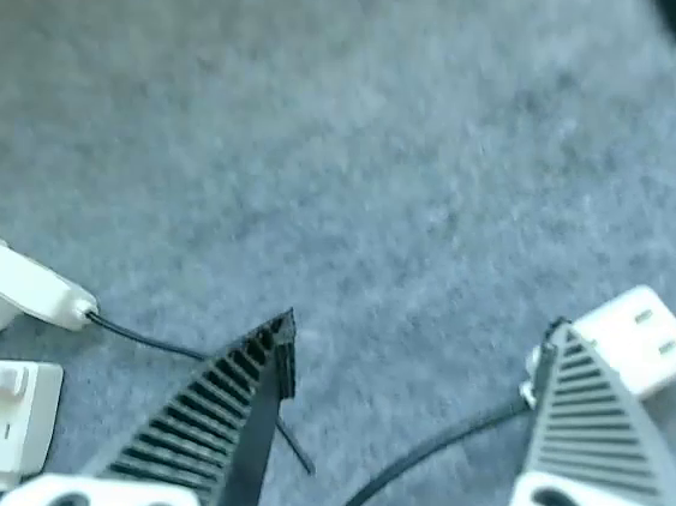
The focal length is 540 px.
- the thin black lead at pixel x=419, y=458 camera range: 20.4 centimeters.
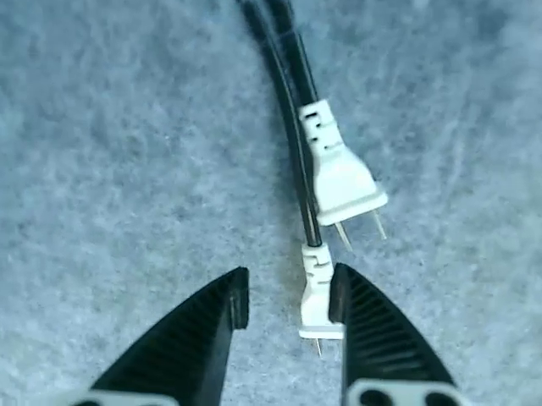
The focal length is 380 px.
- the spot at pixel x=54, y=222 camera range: 14.4 centimeters.
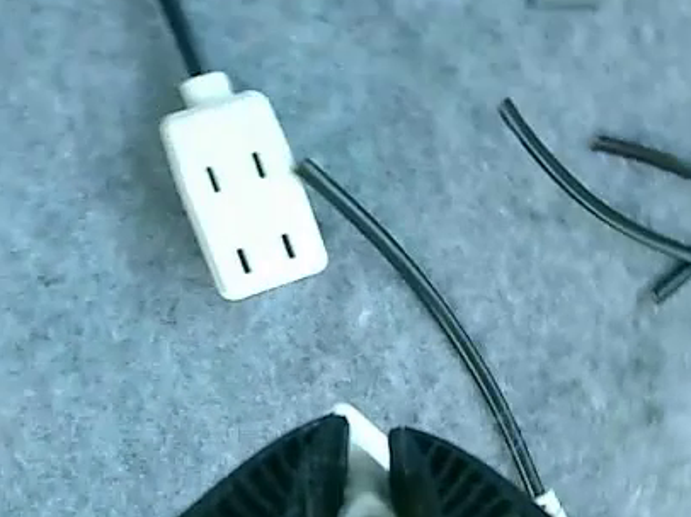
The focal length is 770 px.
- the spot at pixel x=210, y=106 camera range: 19.5 centimeters.
